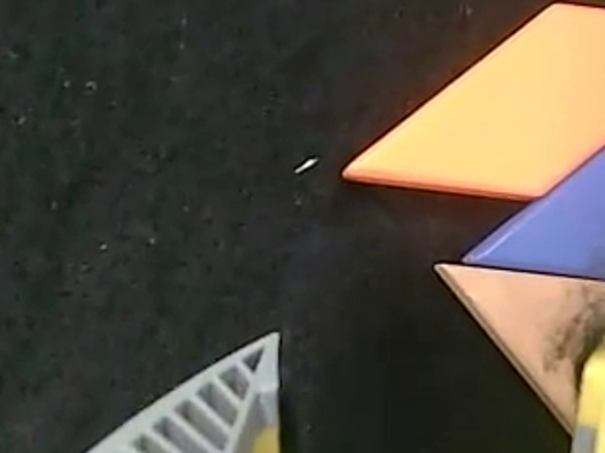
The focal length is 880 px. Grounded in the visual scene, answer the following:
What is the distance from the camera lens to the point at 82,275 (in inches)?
6.03

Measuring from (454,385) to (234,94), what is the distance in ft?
0.209

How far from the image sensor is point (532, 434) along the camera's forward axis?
0.152 m

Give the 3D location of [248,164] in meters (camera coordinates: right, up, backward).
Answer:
(-0.010, 0.011, -0.155)

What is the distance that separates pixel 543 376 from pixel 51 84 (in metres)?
0.097

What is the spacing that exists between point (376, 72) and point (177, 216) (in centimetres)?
4.3

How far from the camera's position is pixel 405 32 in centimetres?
15.7

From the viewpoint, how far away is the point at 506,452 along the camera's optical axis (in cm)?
15.2

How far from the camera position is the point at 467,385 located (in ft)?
0.501

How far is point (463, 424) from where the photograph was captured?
15.2 centimetres

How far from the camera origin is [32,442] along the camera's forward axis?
151mm

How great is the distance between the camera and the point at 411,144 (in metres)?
0.147

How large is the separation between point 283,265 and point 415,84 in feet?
0.130

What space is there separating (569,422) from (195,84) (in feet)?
0.282

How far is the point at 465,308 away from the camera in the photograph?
0.503 ft

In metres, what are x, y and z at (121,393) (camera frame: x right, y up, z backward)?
(-0.031, -0.028, -0.152)

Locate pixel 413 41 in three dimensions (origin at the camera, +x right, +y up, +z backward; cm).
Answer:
(2.0, 3.3, -15.7)

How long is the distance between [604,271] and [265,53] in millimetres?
69
